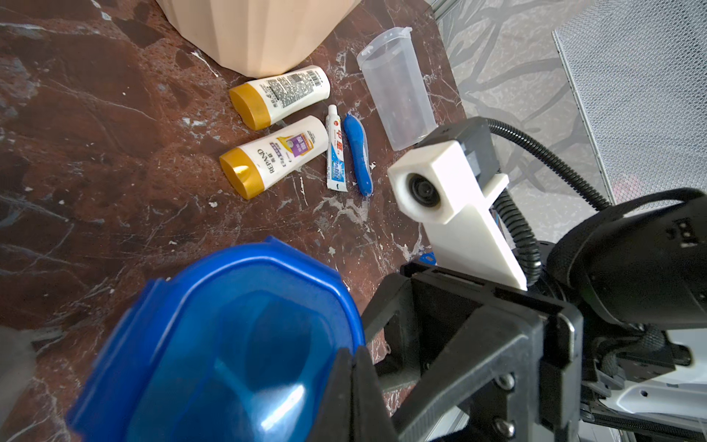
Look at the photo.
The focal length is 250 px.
- Identify the one closer to the camera: the surface at (496, 178) or the surface at (485, 55). Use a full sentence.
- Between the surface at (496, 178) and the surface at (485, 55), the one closer to the camera is the surface at (496, 178).
- Work out which of the surface at (348, 395) and the surface at (564, 388) is closer to the camera. Use a full sentence.
- From the camera's viewpoint, the closer of the surface at (348, 395) and the surface at (564, 388) is the surface at (348, 395).
- Judge whether the surface at (208, 154) lies more than 4 inches away from the camera. Reply YES or NO.
- YES
- Compute the depth of the surface at (111, 283) in camera coordinates. Use a full sentence.
- In this image, the depth of the surface at (111, 283) is roughly 6.6 inches.
- How far into the scene is the surface at (160, 218), counting from the camera? Use a full sentence.
- Looking through the camera, the surface at (160, 218) is about 7.6 inches away.
